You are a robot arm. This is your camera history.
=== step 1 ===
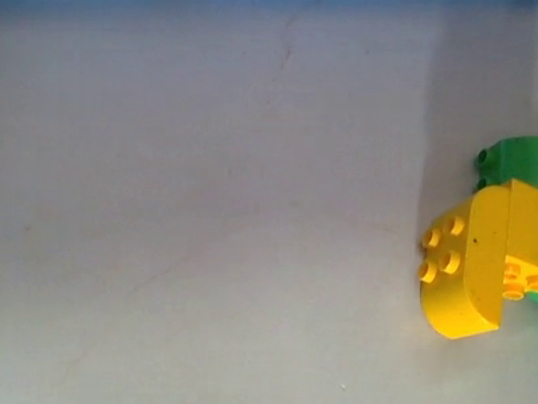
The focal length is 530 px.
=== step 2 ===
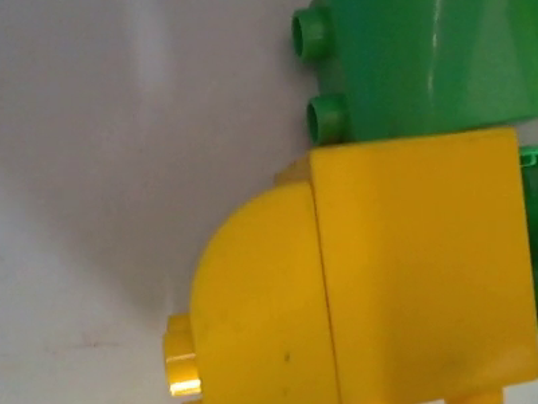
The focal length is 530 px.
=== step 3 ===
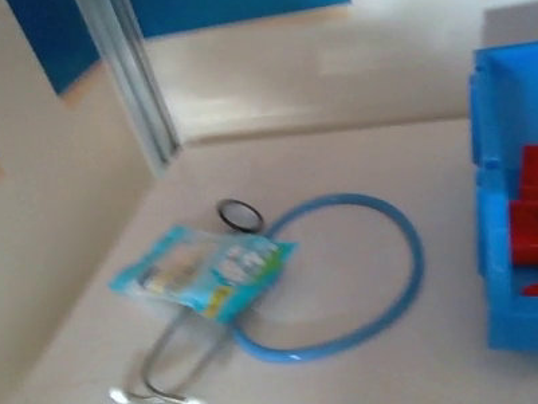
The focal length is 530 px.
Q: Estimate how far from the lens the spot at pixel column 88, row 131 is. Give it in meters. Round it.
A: 0.59 m
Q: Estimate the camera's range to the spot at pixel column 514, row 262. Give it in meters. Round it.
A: 0.37 m
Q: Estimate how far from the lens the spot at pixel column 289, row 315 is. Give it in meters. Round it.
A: 0.40 m
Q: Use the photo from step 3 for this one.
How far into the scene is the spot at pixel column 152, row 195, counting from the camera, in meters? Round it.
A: 0.61 m
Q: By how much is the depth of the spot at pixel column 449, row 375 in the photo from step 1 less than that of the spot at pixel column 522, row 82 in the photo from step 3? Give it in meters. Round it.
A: 0.21 m
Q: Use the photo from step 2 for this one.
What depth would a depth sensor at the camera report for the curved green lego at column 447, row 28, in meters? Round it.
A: 0.08 m
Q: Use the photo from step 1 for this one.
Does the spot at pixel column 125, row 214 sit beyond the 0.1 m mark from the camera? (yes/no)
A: yes
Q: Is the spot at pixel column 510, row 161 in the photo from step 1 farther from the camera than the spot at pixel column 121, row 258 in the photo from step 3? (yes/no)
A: no
